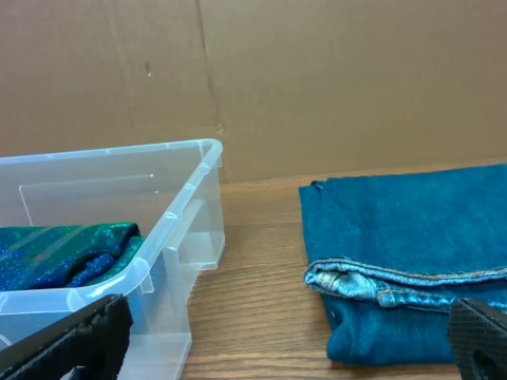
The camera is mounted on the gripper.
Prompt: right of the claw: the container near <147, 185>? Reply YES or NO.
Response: NO

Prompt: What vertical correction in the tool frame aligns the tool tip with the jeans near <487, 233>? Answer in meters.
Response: 0.107 down

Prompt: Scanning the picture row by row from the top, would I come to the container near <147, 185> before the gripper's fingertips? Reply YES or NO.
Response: YES

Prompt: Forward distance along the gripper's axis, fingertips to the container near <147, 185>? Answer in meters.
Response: 0.338

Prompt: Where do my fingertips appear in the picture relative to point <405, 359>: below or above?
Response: above

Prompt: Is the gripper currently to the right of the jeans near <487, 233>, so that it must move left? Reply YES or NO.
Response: NO

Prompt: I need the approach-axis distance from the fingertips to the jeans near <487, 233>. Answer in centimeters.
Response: 21.4

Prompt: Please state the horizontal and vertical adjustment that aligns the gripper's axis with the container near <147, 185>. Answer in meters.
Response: 0.188 to the left, then 0.112 down

